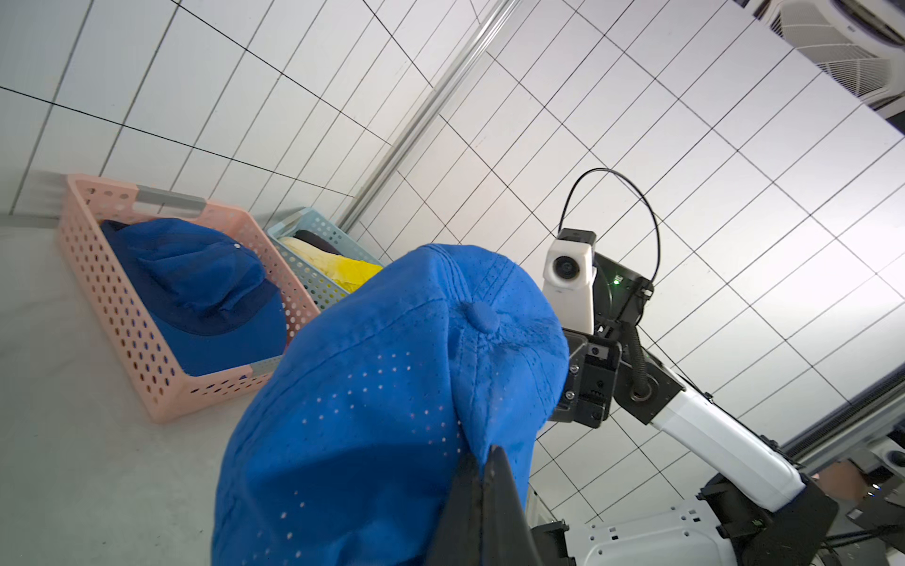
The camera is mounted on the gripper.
- Going 10 in along the direction the fingers point: short of the basket seen at <174, 394> still?
- No.
- Side offset from my fingertips to the basket seen at <174, 394>? Tell me briefly.
- Close to 11.5 in left.
